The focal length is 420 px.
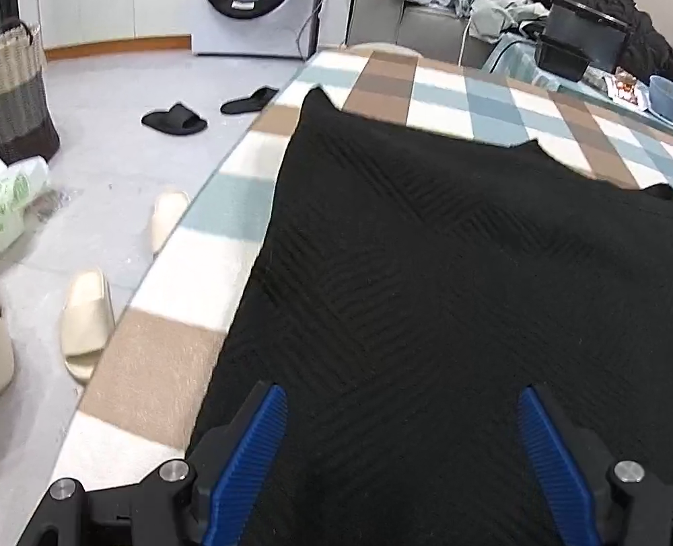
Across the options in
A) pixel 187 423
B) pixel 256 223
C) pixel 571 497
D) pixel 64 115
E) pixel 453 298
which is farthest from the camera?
pixel 64 115

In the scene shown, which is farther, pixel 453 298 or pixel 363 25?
pixel 363 25

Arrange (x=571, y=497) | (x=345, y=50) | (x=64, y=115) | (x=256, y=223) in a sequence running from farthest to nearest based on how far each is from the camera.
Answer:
(x=64, y=115), (x=345, y=50), (x=256, y=223), (x=571, y=497)

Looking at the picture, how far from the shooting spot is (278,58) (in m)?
2.203

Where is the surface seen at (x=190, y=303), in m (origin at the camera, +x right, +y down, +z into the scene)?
(-0.094, 0.019, 0.253)

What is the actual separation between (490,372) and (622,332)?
4.45 inches

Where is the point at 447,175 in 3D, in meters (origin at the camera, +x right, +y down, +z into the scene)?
(0.084, -0.077, 0.309)

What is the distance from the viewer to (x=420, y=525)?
0.152 metres

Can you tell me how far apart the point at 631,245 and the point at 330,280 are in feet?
0.907

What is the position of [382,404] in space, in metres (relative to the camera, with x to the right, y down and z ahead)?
(0.021, 0.063, 0.191)

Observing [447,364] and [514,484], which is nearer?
[514,484]

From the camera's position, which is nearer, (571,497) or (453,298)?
(571,497)

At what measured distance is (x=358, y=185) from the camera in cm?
28.8

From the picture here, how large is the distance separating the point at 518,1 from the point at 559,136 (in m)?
1.553

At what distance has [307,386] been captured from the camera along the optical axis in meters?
0.195

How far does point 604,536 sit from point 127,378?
0.231 m

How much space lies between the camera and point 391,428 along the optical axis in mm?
183

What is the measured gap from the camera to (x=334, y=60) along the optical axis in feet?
1.888

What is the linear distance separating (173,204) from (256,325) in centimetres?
104.7

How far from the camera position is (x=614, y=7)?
150.6 cm

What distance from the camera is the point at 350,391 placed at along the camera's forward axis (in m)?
0.194

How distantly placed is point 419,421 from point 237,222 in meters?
0.200

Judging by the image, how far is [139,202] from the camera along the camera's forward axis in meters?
1.242
